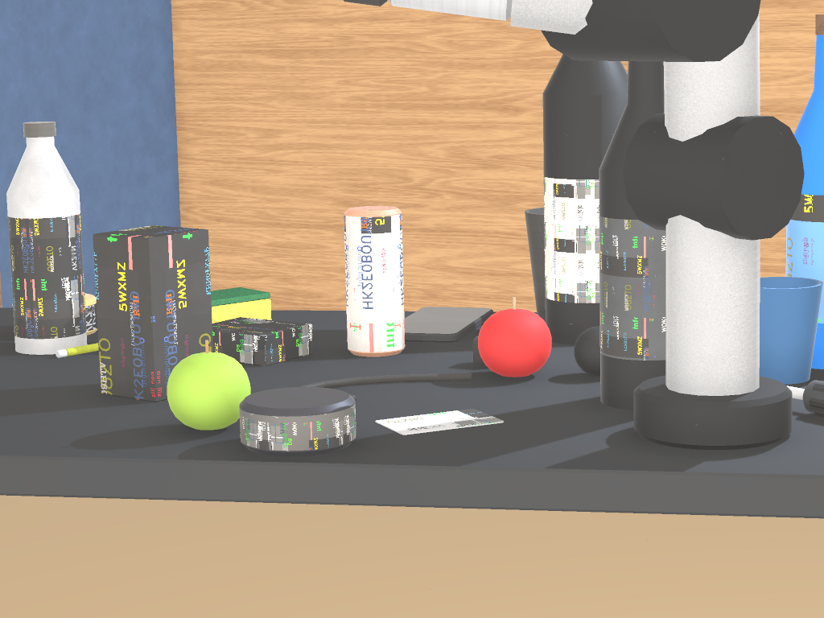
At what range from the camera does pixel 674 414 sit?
135.2 cm

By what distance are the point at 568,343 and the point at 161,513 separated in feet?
6.555

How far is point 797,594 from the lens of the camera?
10.033 ft

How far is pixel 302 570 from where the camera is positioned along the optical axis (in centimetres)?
324.7

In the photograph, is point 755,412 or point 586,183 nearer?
point 755,412

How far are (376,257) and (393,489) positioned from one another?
425 mm

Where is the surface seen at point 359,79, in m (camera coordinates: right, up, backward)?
(-0.141, 0.613, -5.060)

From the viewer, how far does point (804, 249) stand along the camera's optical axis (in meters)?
1.622

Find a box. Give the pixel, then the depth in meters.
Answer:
(262, 340), 1.698 meters

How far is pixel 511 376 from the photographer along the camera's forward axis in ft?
5.303

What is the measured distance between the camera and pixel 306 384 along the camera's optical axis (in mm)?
1616

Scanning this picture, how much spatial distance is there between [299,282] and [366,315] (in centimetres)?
354.0

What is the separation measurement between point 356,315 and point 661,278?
362mm

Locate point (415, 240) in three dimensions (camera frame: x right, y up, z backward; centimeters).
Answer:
(1.0, 18.3, -504.8)

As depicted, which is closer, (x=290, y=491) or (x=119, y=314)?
(x=290, y=491)

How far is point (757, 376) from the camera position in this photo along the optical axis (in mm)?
1382

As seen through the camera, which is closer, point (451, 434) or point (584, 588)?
point (451, 434)

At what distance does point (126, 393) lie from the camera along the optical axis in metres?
1.576
